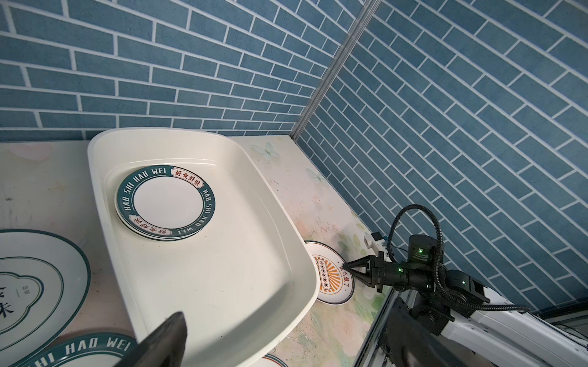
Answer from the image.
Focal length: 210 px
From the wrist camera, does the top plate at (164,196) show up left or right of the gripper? left
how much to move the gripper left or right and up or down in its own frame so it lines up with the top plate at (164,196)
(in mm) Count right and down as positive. -258, 105
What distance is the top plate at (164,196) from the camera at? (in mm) 444
